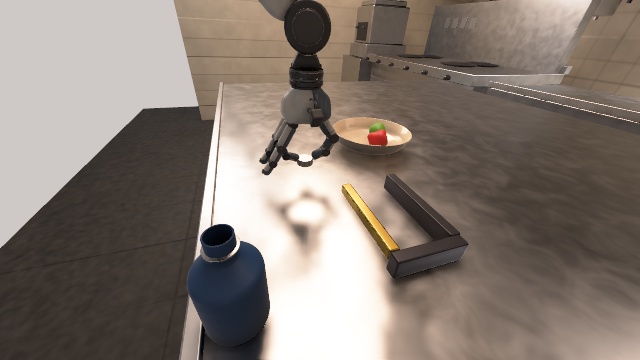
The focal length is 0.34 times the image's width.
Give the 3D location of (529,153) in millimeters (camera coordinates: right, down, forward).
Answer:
(621, -79, 691)

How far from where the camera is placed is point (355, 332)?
0.260 m

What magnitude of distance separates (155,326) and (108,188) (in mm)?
1409

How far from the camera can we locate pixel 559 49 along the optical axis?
1.847 meters

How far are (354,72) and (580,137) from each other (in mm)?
2664

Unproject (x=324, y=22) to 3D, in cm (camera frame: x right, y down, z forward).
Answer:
(0.6, -22.7, 33.6)

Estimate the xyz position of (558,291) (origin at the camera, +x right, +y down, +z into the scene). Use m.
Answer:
(0.320, 0.150, 0.313)

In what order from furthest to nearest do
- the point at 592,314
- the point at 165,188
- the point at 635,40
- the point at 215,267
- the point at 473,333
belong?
the point at 635,40 → the point at 165,188 → the point at 592,314 → the point at 473,333 → the point at 215,267

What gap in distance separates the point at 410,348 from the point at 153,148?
2.986 metres

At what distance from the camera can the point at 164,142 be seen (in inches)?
104.02

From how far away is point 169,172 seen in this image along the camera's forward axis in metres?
2.117

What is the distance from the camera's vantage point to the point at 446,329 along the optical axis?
267mm

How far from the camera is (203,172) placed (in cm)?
214.0

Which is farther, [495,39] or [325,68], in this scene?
[325,68]

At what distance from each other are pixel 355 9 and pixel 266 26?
1238 millimetres

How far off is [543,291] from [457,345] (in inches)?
6.45

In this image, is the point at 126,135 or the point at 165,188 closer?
the point at 165,188

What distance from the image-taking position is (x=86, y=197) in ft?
5.816

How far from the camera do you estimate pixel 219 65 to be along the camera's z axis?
302.2cm

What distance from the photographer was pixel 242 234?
1.233 feet

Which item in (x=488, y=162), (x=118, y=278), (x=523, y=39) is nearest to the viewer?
(x=488, y=162)

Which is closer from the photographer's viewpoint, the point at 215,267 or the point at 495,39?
the point at 215,267

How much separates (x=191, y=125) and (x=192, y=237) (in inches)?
85.30
